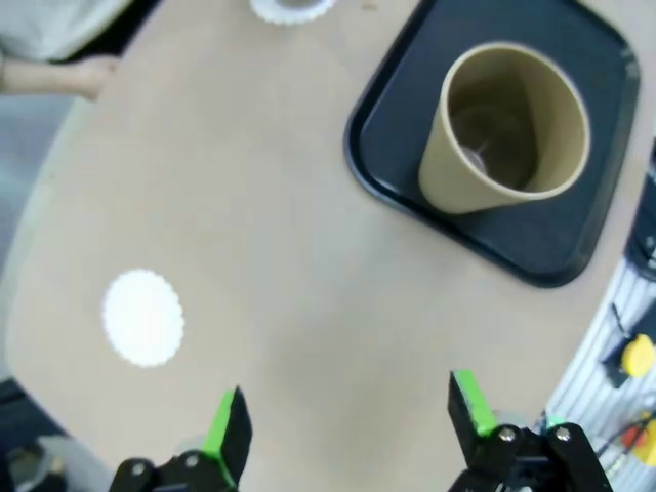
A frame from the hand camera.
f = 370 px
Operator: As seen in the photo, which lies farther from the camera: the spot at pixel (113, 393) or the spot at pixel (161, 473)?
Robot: the spot at pixel (113, 393)
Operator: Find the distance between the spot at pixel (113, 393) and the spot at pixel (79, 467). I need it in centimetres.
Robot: about 111 centimetres
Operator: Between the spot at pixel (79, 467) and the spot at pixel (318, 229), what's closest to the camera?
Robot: the spot at pixel (318, 229)
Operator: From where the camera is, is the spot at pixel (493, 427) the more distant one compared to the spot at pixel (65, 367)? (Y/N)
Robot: N
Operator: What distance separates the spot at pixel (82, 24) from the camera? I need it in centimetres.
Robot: about 35 centimetres
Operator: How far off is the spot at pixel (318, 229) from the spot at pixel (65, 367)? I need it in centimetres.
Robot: about 35 centimetres
